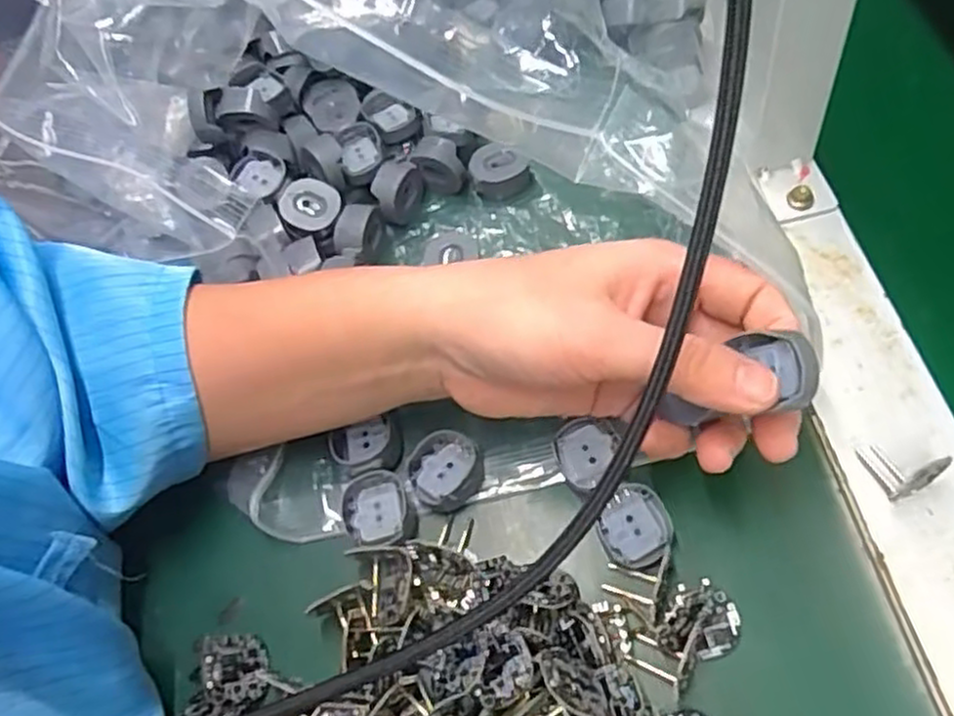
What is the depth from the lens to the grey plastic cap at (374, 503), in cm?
27.9
